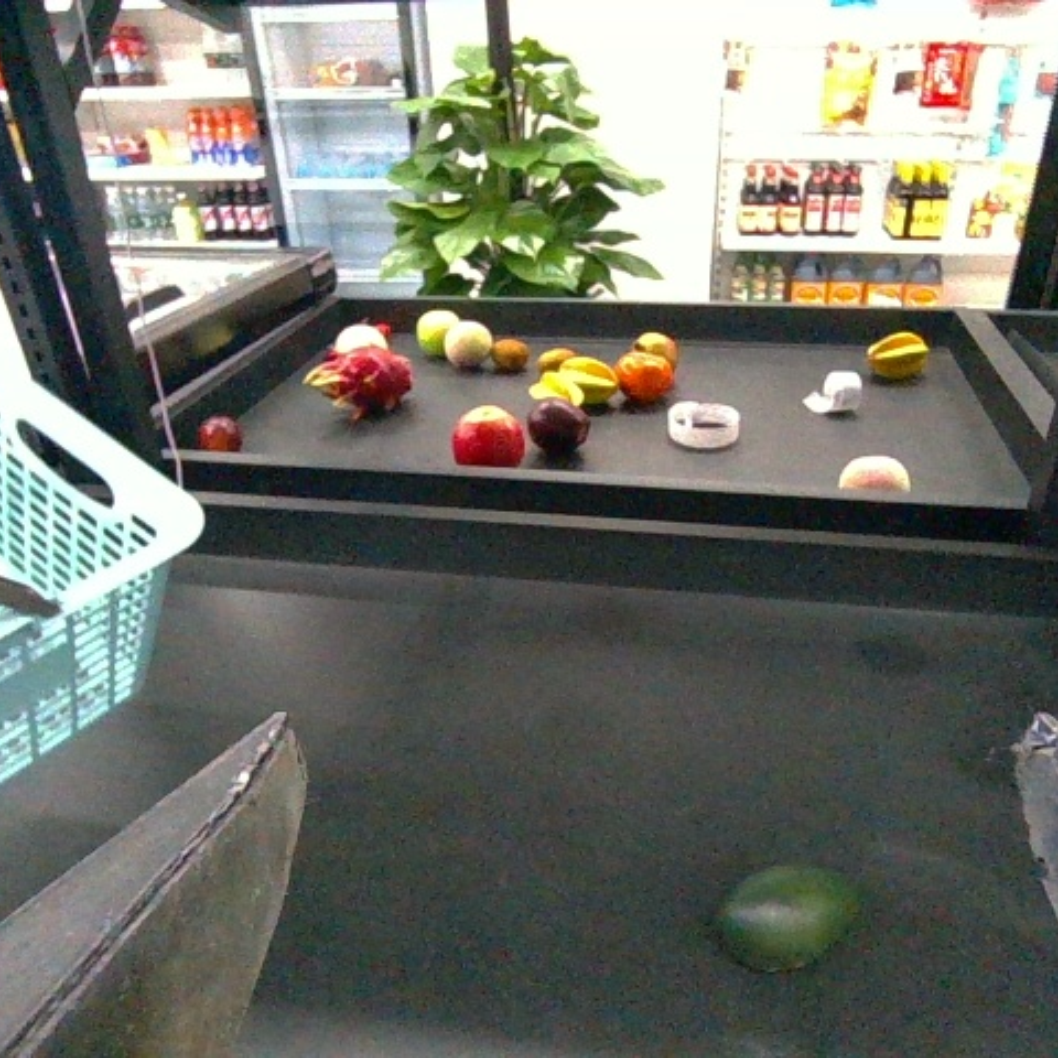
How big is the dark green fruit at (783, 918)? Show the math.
True size: about 8.6 cm
Endpoints: (717, 918), (856, 918)
Apparent size = 856 - 717 = 139 px
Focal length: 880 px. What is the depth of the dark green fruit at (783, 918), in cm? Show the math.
Distance = focal length * true size / apparent size = 880 * 8.6 / 139 = 54.4 cm
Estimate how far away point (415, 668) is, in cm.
80.8
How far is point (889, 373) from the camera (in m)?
1.369
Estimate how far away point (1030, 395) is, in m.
1.159
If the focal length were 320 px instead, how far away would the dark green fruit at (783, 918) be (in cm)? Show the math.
Distance = focal length * true size / apparent size = 320 * 8.6 / 139 = 19.8 cm
